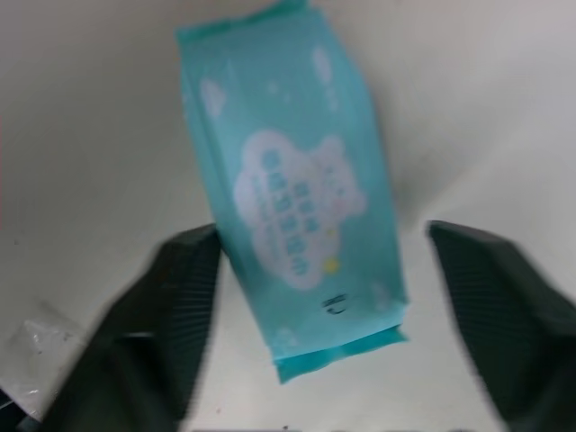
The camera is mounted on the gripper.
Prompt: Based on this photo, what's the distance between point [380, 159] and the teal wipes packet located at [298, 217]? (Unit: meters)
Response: 0.024 m

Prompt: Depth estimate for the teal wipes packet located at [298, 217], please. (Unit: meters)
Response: 0.083 m

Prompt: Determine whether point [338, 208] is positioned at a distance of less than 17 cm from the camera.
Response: yes

